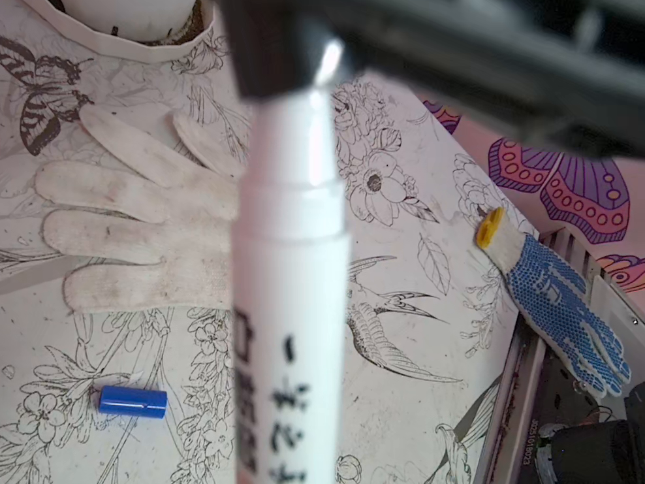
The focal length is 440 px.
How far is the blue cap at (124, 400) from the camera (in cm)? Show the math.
Actual size ≈ 3.4 cm
Opposite edges: (99, 398), (166, 405)
Size in pixels = √((166 - 99)² + (405 - 398)²) = 67 px
Distance = focal length · actual size / size in pixels = 440 · 3.4 / 67 = 22.3 cm
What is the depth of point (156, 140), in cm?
31.1
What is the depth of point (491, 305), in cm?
43.3
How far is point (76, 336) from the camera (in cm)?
24.2
